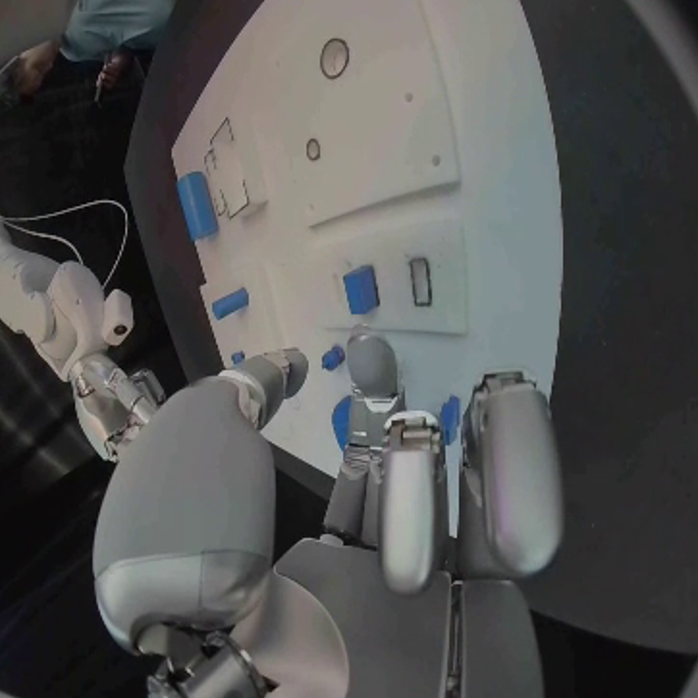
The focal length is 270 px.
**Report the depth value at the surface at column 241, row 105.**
around 190 mm

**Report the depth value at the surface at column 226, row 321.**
around 308 mm

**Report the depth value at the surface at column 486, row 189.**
around 120 mm

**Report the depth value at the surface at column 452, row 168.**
around 121 mm

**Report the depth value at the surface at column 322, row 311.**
around 214 mm

